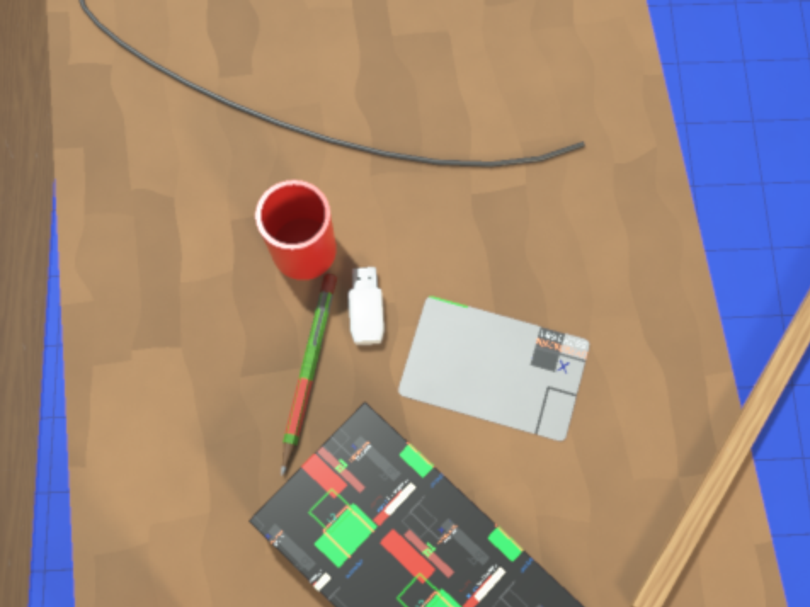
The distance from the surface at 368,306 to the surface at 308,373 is 44 millimeters.
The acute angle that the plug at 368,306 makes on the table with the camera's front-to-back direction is 1°.
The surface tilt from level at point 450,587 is 0°.
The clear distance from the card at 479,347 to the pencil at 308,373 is 43 millimeters.
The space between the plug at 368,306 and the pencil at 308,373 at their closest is 7 millimeters.
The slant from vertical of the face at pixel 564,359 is 90°.
